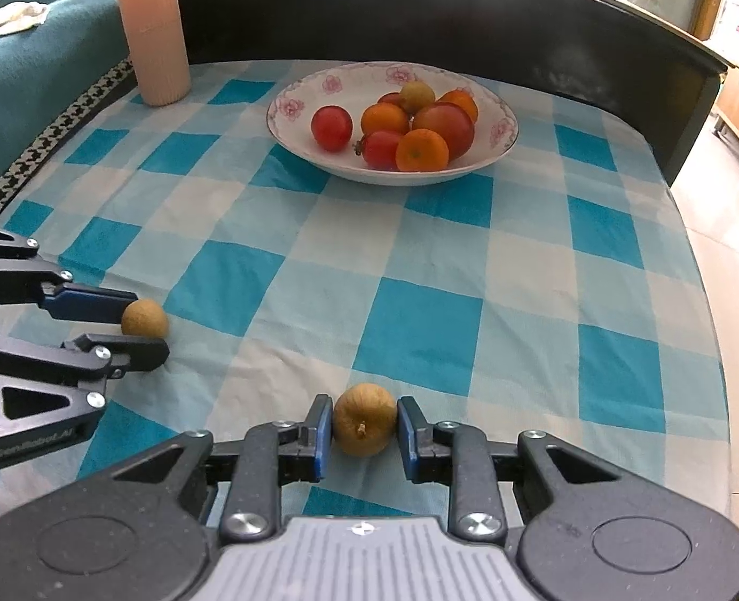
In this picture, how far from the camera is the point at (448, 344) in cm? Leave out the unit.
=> 19.0
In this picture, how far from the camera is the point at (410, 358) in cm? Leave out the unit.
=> 18.6
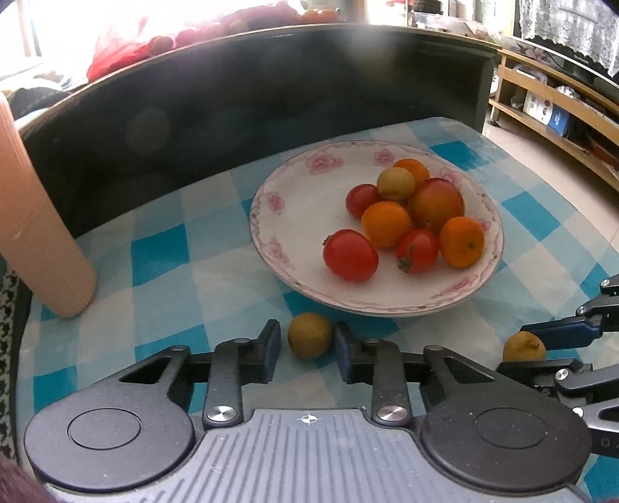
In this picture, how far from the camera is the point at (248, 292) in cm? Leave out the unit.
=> 19.3
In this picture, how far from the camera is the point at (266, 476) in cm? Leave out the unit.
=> 4.3
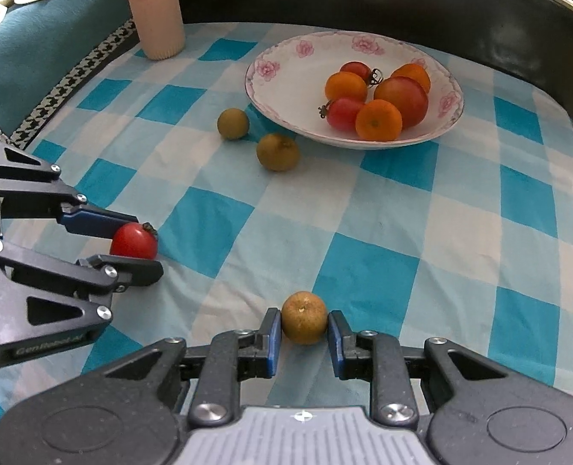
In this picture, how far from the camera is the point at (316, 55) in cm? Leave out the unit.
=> 28.5
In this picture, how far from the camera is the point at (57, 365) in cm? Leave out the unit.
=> 15.7
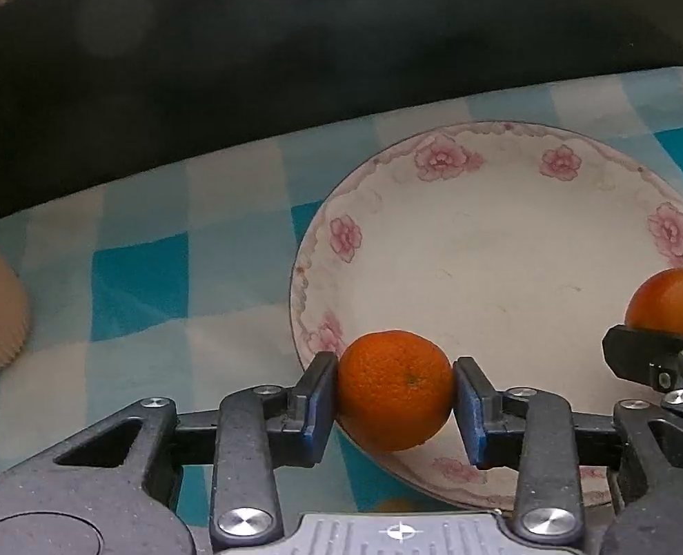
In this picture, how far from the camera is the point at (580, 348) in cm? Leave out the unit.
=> 19.5
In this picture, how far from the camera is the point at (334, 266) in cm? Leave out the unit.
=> 21.4
